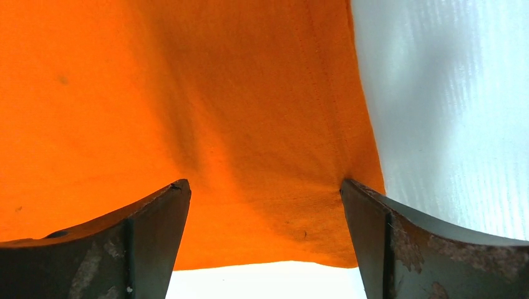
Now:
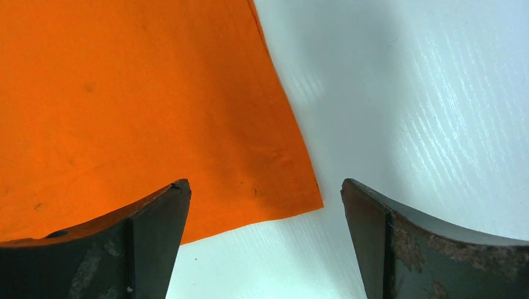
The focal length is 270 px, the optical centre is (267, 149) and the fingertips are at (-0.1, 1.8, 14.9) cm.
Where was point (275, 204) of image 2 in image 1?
[330, 252]
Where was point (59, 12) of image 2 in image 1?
out of view
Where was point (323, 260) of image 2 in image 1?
out of view
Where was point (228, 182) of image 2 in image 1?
[270, 221]
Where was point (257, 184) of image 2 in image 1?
[308, 227]
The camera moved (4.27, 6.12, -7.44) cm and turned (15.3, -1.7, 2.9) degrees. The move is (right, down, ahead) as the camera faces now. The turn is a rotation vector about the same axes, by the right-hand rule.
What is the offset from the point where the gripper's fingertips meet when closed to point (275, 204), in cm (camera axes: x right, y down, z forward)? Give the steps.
Match in image 1: (330, 252)
Lens distortion: small
Without the rotation = (330, 252) rotated by (-15.3, 1.7, -2.9) degrees = (357, 343)
Disparity in y = 343 − 204 = 139 px
Pixels from centre = 343 − 149 = 194 px
Depth = (focal length × move down − pixels from centre × move ahead) / disparity = (270 × 6.12 − 194 × (-7.44)) / 139 = (1652.4 − (-1443.36)) / 139 = 3095.76 / 139 = 22.3 cm
Right of the camera = (x − centre x) × depth / focal length = (275 − 267) × 22.3 / 270 = 0.7 cm
Down from the camera = (y − centre y) × depth / focal length = (204 − 149) × 22.3 / 270 = 4.5 cm
Offset = (right, down, depth) − fingertips = (0.7, 4.5, 22.3) − (-0.1, 1.8, 14.9) = (0.8, 2.7, 7.4) cm
Between the fingers? no
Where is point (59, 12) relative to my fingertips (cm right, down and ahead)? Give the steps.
Match in image 1: out of view, so can't triangulate
Estimated depth ≈ 23.1 cm
Right of the camera ≈ -18.0 cm
Down from the camera ≈ -11.9 cm
Offset = (right, down, depth) − fingertips = (-18.0, -11.9, 23.1) − (-0.1, 1.8, 14.9) = (-17.9, -13.7, 8.2) cm
Between the fingers? no
